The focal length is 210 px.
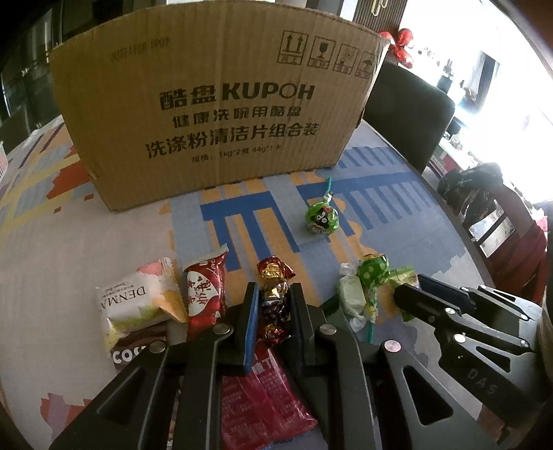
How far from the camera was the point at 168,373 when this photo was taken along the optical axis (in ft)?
0.199

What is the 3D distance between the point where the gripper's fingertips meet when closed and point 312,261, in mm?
39

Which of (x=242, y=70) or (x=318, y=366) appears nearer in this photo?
(x=318, y=366)

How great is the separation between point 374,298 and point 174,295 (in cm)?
13.1

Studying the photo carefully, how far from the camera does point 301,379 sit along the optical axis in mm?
98

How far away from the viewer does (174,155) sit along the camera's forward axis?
13.0 centimetres

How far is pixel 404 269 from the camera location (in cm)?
14.5

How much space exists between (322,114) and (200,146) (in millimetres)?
96

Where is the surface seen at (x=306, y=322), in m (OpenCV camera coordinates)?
(0.015, 0.039, 0.088)

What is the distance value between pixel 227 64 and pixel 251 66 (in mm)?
15

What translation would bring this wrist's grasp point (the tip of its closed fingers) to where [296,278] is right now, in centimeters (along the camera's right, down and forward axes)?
(1.5, -0.5, 1.3)

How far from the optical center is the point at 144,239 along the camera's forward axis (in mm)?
142

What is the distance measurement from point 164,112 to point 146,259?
10.1 cm

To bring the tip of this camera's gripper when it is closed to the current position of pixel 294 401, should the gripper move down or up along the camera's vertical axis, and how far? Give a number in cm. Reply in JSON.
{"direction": "down", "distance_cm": 5.5}

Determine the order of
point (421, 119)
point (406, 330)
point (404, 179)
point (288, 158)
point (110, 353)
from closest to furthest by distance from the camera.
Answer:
point (110, 353) → point (406, 330) → point (288, 158) → point (404, 179) → point (421, 119)

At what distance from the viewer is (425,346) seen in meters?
0.123

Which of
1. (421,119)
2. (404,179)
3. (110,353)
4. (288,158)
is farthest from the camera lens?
(421,119)

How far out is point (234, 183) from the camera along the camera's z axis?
18.2cm

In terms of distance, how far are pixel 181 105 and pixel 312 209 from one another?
0.373ft

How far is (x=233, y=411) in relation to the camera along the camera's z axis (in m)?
0.080

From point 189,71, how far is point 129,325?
14.5cm

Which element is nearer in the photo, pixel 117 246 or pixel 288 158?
pixel 117 246

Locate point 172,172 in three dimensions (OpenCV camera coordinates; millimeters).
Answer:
(-76, -47, 142)

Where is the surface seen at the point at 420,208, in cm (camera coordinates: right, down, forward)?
(17.3, -3.2, 20.8)

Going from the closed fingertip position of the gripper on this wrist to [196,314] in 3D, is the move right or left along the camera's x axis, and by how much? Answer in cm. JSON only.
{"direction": "left", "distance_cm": 4.1}

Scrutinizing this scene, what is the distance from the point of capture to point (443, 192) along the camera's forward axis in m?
0.435

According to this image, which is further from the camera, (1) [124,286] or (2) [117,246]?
(2) [117,246]
